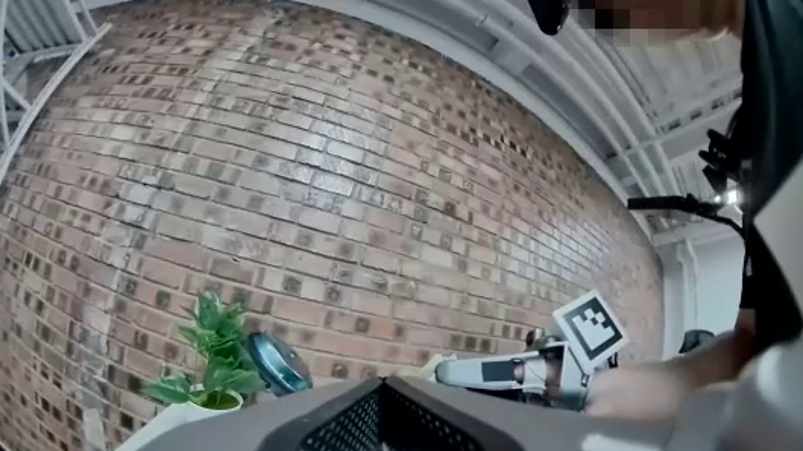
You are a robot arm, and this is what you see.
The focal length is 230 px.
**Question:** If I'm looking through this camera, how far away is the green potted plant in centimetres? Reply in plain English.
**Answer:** The depth is 34.9 centimeters.

